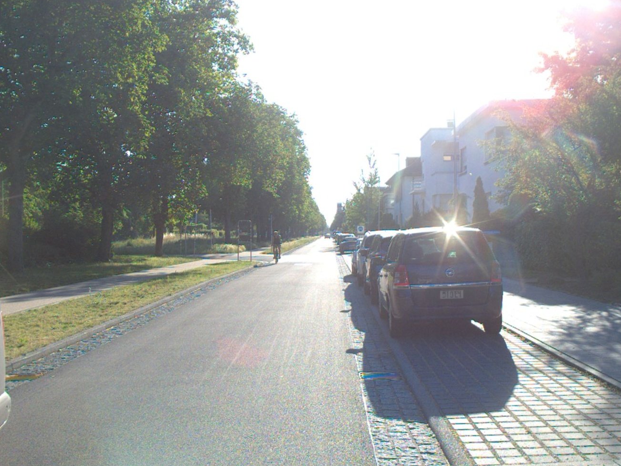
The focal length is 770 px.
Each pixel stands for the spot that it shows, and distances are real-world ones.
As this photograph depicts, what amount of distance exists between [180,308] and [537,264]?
42.7ft

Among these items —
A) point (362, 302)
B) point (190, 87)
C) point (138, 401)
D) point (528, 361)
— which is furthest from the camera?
point (190, 87)

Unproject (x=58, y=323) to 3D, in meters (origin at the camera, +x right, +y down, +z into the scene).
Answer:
(-4.49, 1.53, 13.70)

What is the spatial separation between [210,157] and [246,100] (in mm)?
3934

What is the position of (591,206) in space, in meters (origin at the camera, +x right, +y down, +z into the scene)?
(7.13, -0.63, 19.61)

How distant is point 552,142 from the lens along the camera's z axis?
18900mm

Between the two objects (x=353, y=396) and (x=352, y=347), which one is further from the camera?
(x=352, y=347)

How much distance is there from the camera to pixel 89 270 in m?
28.4

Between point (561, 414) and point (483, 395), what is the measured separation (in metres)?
0.98

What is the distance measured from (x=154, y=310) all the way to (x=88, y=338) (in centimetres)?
443

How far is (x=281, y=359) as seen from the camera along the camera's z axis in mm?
10017

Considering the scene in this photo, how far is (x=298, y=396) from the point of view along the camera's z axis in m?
7.66

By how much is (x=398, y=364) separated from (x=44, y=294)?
11889mm

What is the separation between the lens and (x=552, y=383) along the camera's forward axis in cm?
808

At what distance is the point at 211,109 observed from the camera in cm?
3945

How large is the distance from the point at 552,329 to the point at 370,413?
5.69 meters

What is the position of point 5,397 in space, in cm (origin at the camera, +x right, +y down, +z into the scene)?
(-191, 98, 480)

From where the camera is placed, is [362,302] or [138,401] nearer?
[138,401]

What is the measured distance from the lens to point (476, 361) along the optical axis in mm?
9545

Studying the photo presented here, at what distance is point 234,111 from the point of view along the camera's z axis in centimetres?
4230

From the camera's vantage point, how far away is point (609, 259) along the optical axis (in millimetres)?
23642

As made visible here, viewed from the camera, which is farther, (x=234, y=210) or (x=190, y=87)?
(x=234, y=210)

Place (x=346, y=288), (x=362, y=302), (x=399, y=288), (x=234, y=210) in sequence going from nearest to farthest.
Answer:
(x=399, y=288) → (x=362, y=302) → (x=346, y=288) → (x=234, y=210)
